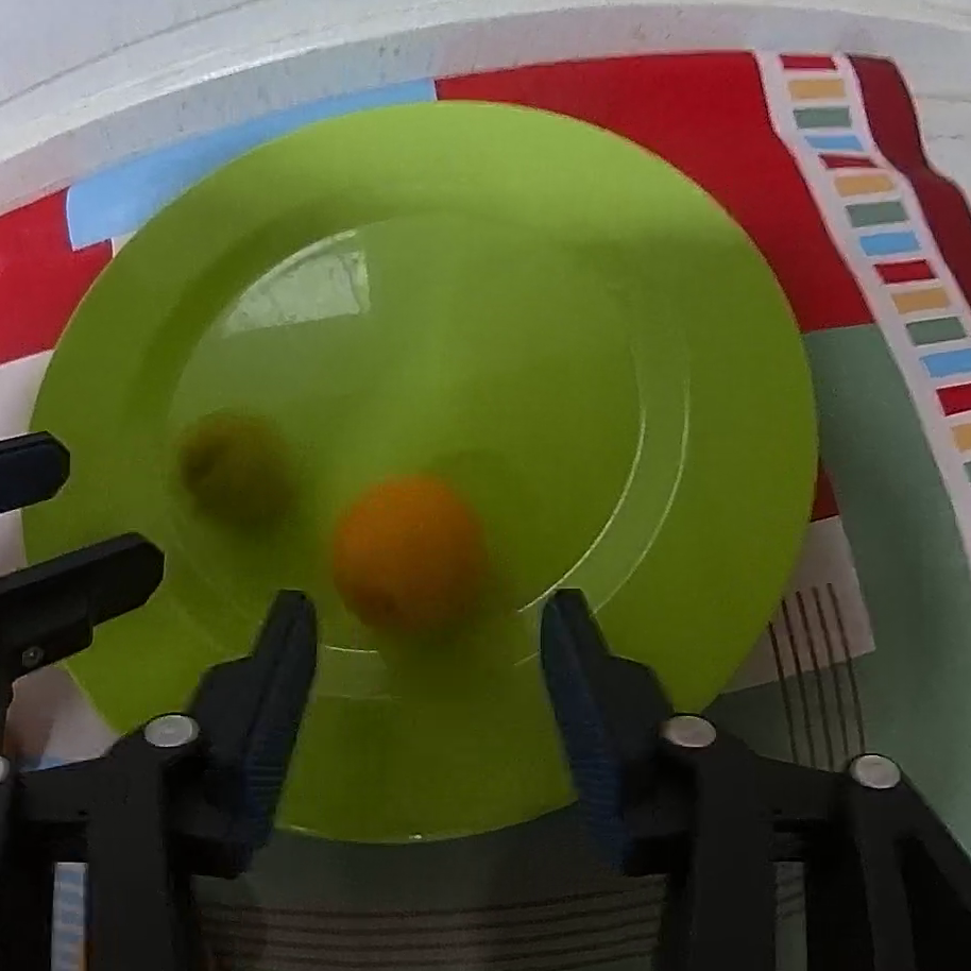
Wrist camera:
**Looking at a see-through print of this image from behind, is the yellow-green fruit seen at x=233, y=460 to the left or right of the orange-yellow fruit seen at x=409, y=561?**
right

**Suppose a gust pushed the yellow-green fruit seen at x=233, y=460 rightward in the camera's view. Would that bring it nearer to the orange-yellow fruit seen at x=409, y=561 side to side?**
yes

